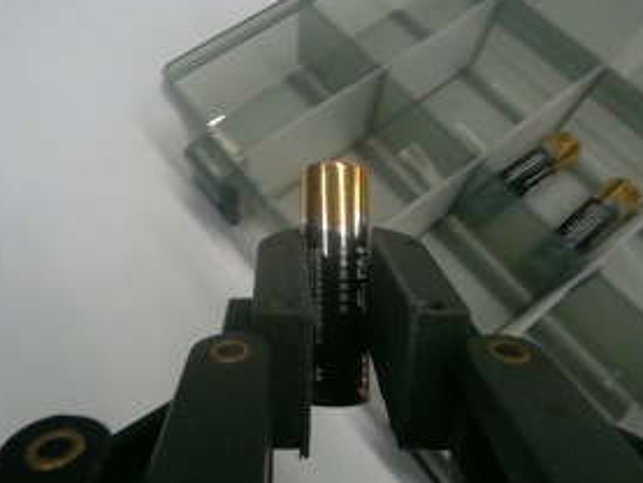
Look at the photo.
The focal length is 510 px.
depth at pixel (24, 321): 0.181 m.
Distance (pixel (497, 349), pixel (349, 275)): 0.034 m.
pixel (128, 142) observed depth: 0.215 m.
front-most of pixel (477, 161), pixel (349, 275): Pixel (349, 275).
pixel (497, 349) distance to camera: 0.074 m.
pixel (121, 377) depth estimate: 0.176 m.
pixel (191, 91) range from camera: 0.193 m.
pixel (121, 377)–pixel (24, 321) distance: 0.045 m.
